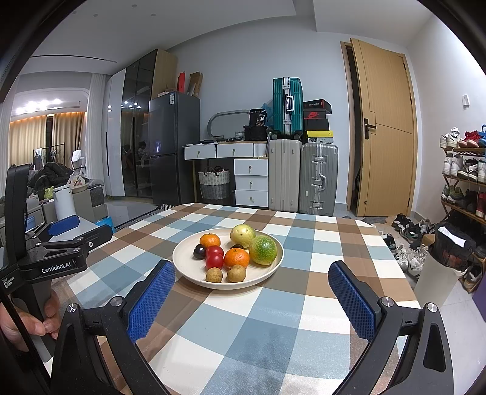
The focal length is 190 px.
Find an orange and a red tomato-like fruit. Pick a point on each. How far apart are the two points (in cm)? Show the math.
Orange: pixel (235, 255), depth ≈ 29.5 cm
Red tomato-like fruit: pixel (215, 259), depth ≈ 29.0 cm
Difference across the image ≈ 3.4 cm
Depth difference = 29.5 − 29.0 = 0.5 cm
Straight-line distance = √(difference across the image² + depth difference²) = √(3.4² + 0.5²) = 3.4 cm
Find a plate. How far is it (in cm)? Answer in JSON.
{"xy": [191, 268], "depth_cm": 30.5}
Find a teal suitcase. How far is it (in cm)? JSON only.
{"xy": [287, 89], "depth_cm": 150.7}
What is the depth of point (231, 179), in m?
2.095
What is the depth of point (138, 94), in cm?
201.8
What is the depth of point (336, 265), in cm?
9.8
